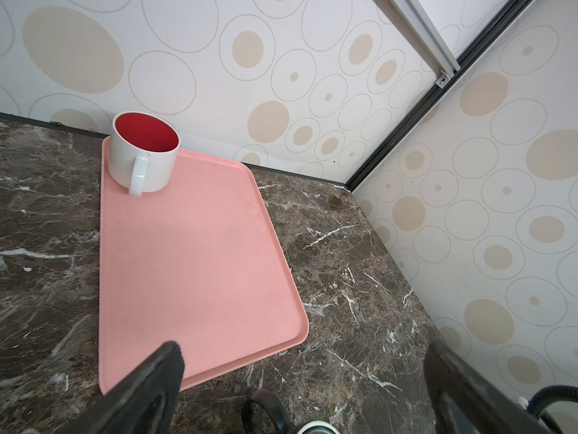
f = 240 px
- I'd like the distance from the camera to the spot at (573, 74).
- Roughly 19.4 inches
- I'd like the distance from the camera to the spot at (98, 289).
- Roughly 11.3 inches
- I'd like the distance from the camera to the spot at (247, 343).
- Roughly 13.2 inches
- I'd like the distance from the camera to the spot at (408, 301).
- Roughly 24.5 inches
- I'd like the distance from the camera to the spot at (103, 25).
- Roughly 13.8 inches
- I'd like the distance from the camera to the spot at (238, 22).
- Roughly 15.9 inches
